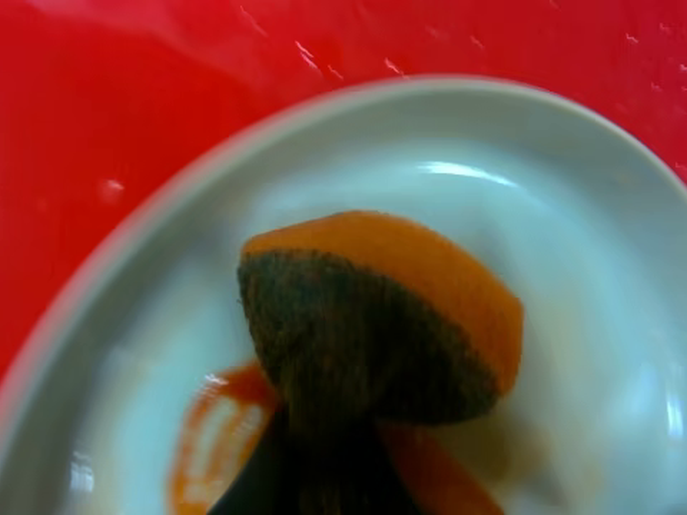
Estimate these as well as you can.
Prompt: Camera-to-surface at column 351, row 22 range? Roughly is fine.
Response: roughly 10 cm

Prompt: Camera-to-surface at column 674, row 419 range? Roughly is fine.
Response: roughly 14 cm

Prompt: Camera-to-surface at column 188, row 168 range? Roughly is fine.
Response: roughly 9 cm

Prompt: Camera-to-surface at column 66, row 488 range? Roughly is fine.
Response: roughly 9 cm

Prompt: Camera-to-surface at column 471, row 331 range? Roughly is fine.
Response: roughly 11 cm

